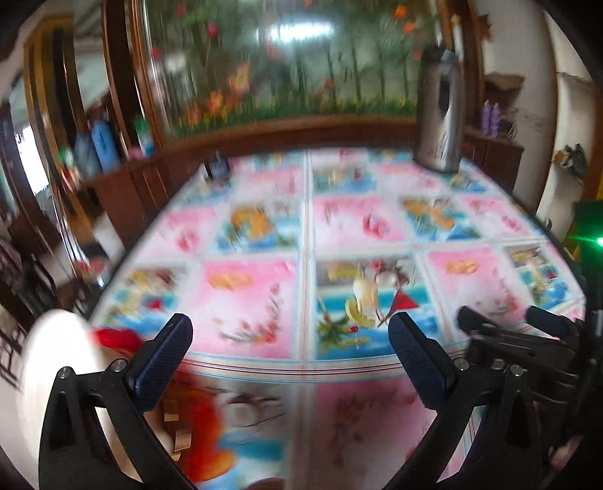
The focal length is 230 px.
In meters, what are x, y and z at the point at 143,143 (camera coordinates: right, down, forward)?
(-0.918, -0.650, 1.139)

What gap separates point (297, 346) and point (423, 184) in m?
0.41

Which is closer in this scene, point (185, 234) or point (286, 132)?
point (185, 234)

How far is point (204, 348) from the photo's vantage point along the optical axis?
20.9cm

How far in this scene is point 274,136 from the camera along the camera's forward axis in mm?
1171

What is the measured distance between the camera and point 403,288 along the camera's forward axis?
0.770ft

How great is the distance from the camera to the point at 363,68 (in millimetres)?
971

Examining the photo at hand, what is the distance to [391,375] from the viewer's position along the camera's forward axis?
165 millimetres

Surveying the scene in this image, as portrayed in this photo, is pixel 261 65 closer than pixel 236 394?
No

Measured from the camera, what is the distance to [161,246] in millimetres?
357

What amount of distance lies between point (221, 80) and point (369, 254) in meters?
1.28

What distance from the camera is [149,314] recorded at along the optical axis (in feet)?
0.81

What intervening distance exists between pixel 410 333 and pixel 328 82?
4.457 feet

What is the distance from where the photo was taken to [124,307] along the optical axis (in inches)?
10.16

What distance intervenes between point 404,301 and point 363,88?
1.30 metres

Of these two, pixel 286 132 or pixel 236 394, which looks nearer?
pixel 236 394

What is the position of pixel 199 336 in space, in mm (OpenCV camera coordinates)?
(-96, 95, 220)

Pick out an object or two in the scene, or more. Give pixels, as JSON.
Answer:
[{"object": "white plate", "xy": [56, 362]}]
